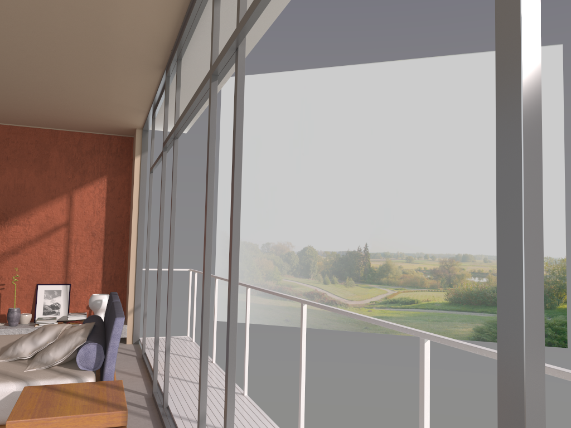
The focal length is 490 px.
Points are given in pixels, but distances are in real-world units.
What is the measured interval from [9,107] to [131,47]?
3.01 metres

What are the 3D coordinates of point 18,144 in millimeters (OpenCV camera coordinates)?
(-3946, -1025, 7298)

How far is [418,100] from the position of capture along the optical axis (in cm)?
2276

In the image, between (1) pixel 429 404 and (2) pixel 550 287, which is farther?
(2) pixel 550 287

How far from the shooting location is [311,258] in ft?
78.2

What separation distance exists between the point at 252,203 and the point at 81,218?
1759cm

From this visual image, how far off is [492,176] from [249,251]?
11.8 m

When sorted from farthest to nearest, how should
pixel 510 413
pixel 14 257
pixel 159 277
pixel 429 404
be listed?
pixel 14 257 > pixel 159 277 > pixel 429 404 > pixel 510 413

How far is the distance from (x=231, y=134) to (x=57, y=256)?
1896 centimetres

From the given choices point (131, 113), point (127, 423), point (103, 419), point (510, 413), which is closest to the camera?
point (510, 413)

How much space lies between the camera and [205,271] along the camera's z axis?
8.70 feet

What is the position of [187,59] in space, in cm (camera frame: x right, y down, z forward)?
(-91, -144, 459)

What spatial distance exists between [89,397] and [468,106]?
22.1 m

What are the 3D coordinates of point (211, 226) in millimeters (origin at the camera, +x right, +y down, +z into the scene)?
(-403, 68, 2678)

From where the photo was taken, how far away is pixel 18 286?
7.19 meters

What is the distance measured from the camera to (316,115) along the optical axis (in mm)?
24299

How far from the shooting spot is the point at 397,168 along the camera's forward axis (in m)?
22.8

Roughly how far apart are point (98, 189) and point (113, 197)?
0.24 metres

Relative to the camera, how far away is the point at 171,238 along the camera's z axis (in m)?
4.28

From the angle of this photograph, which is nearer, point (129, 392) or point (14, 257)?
point (129, 392)

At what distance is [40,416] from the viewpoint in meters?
2.46

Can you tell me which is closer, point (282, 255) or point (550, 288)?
point (550, 288)

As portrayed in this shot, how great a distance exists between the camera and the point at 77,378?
3.18m
